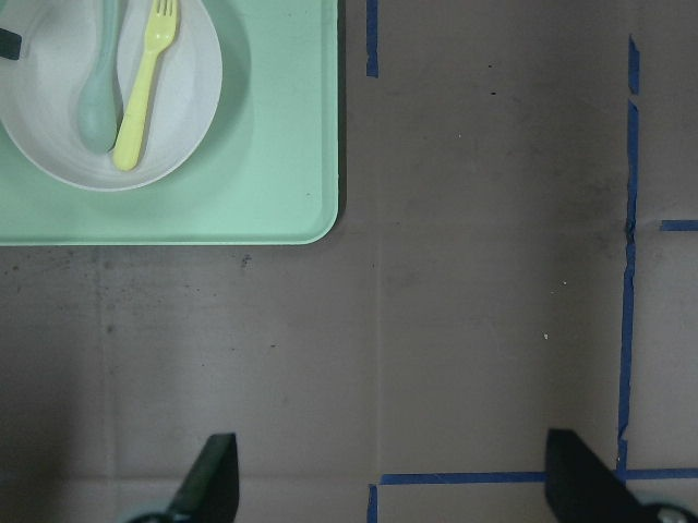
In the camera view, which way is the fork @ (160, 29) from the plate @ (41, 84): left or right? right
When the fork @ (160, 29) is moved to the spoon @ (98, 108), is the motion up or down in the image? down
gripper needs to line up with the spoon @ (98, 108) — move left or right? left
After the gripper moves 200 mm in its pointing direction, are the fingertips beyond the point level with the spoon @ (98, 108)? Yes or no? no
